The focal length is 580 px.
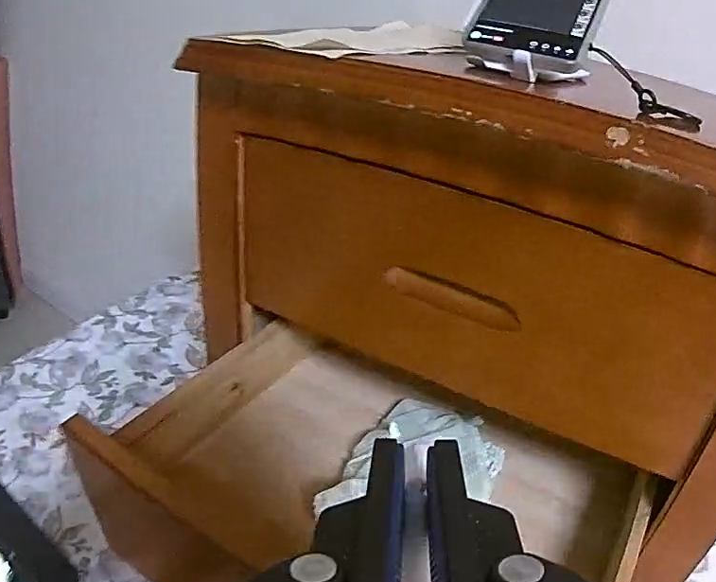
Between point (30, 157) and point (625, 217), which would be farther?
point (30, 157)

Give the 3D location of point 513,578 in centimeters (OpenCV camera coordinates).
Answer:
(2.1, 4.1, 7.3)

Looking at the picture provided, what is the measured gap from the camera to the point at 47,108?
1.267 metres

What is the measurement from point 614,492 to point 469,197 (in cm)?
30.1

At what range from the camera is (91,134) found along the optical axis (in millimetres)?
1199

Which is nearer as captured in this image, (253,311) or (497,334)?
(497,334)

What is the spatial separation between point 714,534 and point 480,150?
310 millimetres

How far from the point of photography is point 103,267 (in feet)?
4.545

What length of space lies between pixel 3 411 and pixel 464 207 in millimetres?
693

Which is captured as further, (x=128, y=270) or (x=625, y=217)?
(x=128, y=270)

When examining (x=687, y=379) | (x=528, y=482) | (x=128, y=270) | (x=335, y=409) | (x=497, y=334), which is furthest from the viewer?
(x=128, y=270)

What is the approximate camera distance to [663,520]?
1.145 feet

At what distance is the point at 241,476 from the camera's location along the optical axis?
45.2 centimetres

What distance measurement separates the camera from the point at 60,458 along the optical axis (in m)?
0.643

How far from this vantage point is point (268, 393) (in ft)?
1.786

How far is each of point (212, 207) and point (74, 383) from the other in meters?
0.427

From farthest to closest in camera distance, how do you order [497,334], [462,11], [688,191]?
1. [462,11]
2. [497,334]
3. [688,191]

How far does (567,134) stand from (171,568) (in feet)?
1.214

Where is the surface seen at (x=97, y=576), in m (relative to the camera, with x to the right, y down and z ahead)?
(-0.280, 0.297, 0.517)

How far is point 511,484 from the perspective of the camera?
1.524 ft

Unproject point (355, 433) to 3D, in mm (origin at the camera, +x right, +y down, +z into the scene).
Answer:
(-3, 128, 511)

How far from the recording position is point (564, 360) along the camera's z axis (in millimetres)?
356

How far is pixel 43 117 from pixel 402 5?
1057 mm
